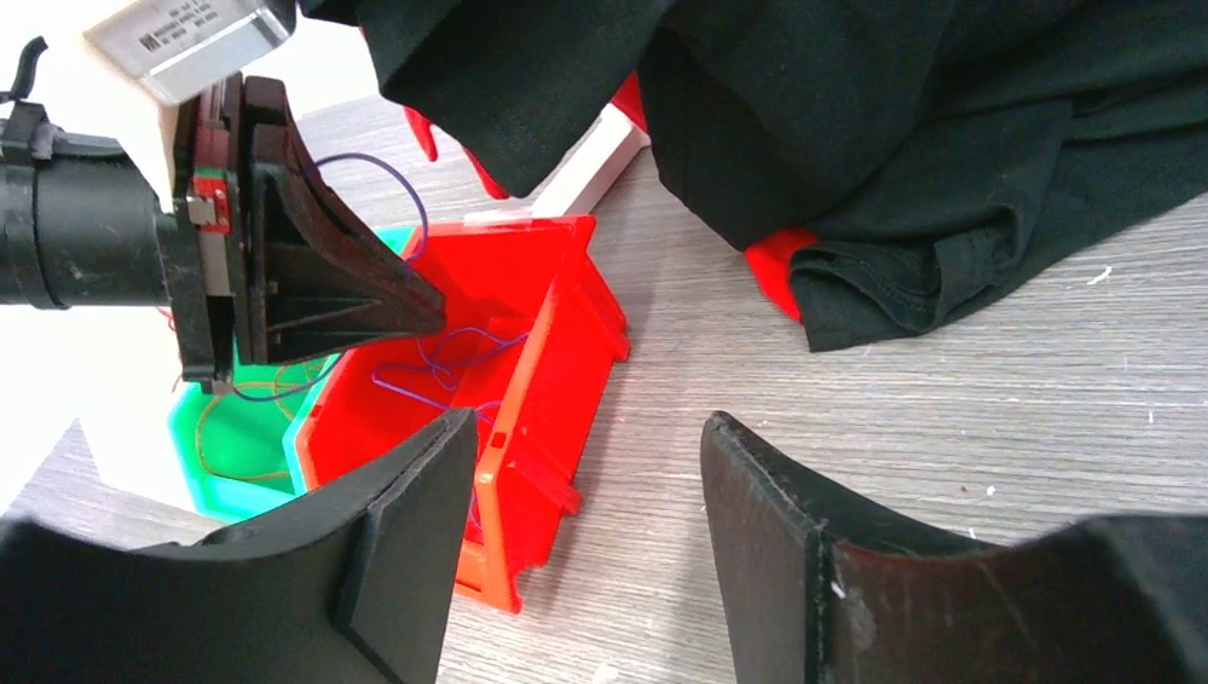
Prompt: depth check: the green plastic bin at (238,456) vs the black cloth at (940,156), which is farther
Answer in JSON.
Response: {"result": "green plastic bin"}

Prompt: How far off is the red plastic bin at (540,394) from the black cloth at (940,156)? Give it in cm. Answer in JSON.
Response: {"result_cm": 21.1}

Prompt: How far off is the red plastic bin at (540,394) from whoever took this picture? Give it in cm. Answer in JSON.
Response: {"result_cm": 26.9}

